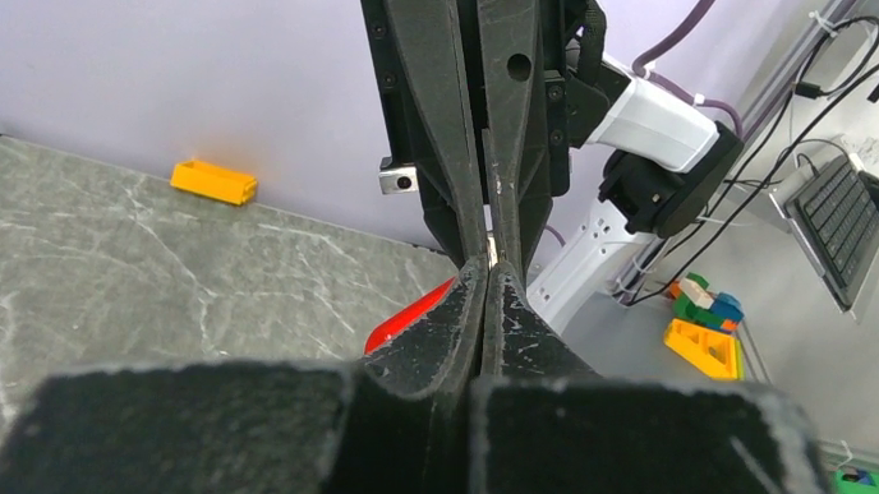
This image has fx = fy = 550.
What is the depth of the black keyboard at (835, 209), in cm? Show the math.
Physical size: about 13.8 cm
Opposite edges: (817, 176), (867, 267)
Apparent size = sqrt((867 - 817)^2 + (267 - 176)^2) = 104 px
Distance from the camera = focal length * physical size / apparent size = 550 * 13.8 / 104 = 73.0 cm
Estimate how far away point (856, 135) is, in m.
1.02
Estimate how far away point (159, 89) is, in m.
0.76
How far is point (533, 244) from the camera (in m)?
0.19
